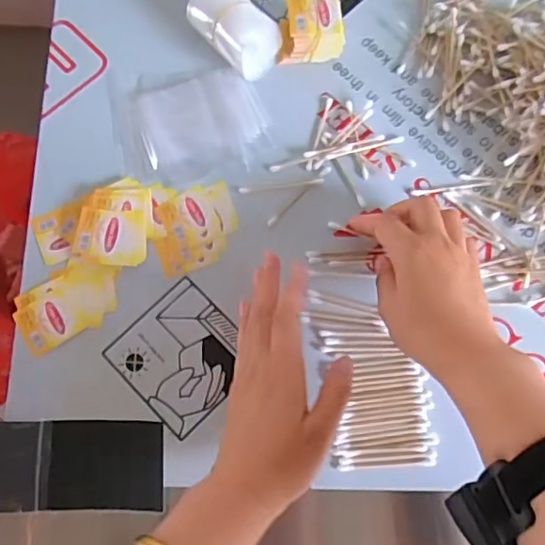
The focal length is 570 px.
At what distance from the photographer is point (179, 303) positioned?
1.506ft

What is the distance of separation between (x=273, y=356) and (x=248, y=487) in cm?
8.5

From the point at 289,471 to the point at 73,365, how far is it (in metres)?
0.19

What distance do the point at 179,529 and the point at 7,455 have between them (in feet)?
0.54

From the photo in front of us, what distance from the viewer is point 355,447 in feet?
1.42

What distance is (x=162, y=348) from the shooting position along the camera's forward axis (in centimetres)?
45.0

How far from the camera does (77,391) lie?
439 mm

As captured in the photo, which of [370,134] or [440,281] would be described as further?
[370,134]

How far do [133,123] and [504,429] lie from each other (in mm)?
371

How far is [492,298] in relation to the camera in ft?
1.54

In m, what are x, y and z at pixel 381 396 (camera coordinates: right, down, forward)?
(0.083, 0.094, 0.445)

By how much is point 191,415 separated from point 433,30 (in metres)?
0.40

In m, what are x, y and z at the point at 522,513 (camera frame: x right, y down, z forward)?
(0.126, 0.121, 0.296)

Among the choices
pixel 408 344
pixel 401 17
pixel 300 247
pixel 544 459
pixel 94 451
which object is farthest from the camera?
pixel 401 17

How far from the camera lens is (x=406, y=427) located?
440 millimetres

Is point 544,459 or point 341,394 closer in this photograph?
point 544,459

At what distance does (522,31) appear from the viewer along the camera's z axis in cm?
49.2

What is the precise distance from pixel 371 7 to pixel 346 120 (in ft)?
0.40

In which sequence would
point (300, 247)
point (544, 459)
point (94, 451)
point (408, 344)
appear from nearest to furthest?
point (544, 459) → point (408, 344) → point (94, 451) → point (300, 247)

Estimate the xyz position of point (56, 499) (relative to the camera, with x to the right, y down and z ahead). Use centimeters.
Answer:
(-15.6, 16.4, 41.8)

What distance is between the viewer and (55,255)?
1.525 ft

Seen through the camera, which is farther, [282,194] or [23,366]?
[282,194]

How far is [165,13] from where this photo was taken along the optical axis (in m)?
0.53
